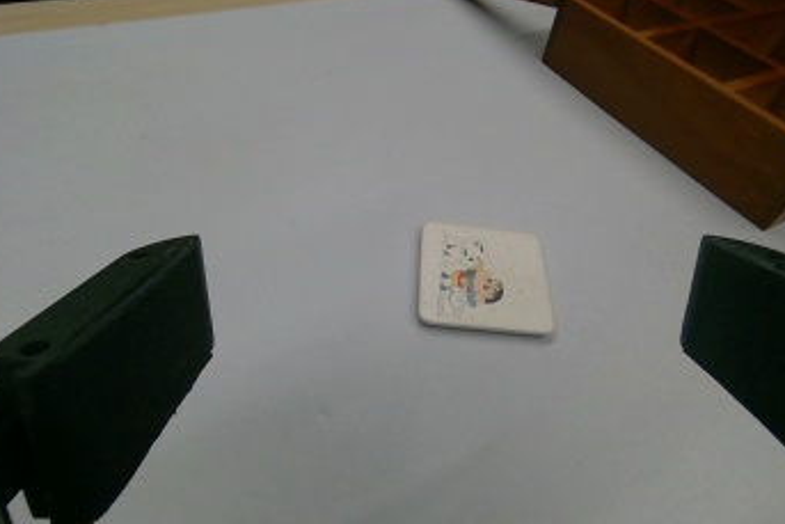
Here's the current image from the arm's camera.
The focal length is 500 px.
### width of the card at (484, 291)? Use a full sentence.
The card at (484, 291) is approximately 0.055 m in width.

